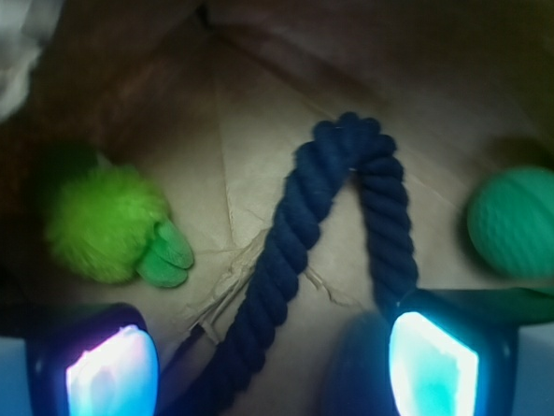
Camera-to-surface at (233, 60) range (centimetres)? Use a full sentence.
The range from the camera to the surface at (233, 60) is 14.1 cm.

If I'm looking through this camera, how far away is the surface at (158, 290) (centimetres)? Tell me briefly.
The camera depth at the surface at (158, 290) is 12.4 cm.

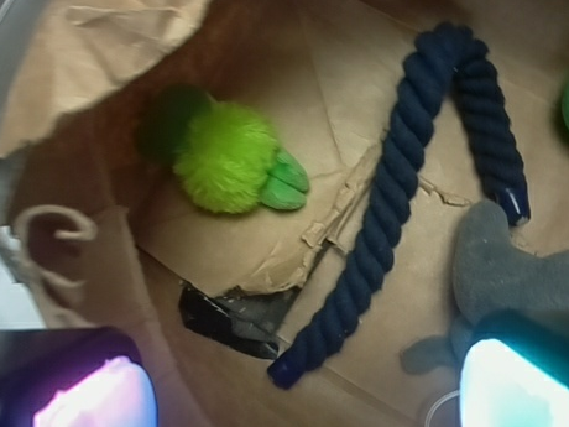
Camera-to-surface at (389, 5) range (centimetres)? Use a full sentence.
The range from the camera to the surface at (389, 5) is 18.3 cm.

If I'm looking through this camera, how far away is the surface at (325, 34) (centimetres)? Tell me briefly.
The camera depth at the surface at (325, 34) is 18.6 cm.

